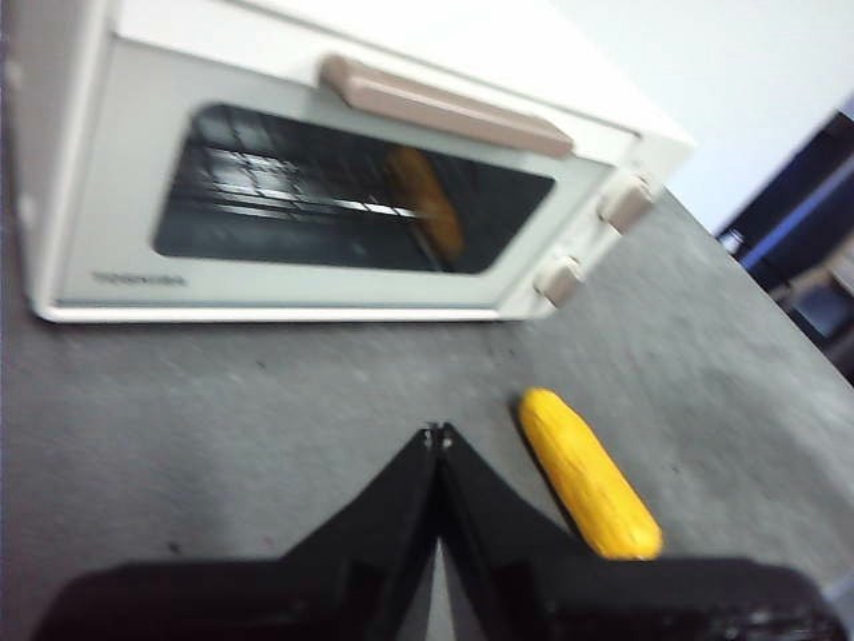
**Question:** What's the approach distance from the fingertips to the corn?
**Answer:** 8.5 inches.

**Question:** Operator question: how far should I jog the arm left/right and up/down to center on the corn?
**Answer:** Right by 3.6 inches, then down by 5.8 inches.

